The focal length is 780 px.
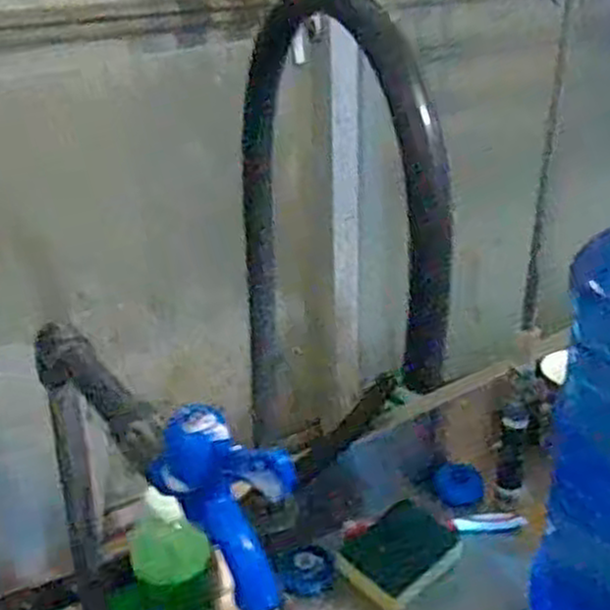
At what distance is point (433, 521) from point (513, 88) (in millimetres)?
646

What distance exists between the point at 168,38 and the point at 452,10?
434mm

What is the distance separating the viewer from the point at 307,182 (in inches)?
31.36

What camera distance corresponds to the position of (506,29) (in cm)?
107.3

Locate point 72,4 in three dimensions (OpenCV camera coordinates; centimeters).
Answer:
(-24.8, -31.9, 80.5)

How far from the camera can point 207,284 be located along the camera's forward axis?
0.789 meters

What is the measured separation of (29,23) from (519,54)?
66.6 centimetres

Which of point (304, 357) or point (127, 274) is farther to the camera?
point (304, 357)

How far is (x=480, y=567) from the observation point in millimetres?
790

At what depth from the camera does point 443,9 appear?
106.7 centimetres

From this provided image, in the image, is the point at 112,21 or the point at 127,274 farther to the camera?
the point at 112,21

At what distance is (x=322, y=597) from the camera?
0.739 metres

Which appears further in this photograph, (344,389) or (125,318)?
(344,389)

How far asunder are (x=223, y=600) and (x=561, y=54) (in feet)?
2.741

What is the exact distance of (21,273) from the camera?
73.1 cm

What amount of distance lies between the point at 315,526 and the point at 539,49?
2.375 ft

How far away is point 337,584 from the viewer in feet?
2.460

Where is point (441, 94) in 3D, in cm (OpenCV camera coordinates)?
(20.3, -31.2, 114.4)

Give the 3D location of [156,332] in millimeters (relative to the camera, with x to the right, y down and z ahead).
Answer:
(-146, 27, 763)

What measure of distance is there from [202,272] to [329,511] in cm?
26.8

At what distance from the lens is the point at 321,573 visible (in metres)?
0.749
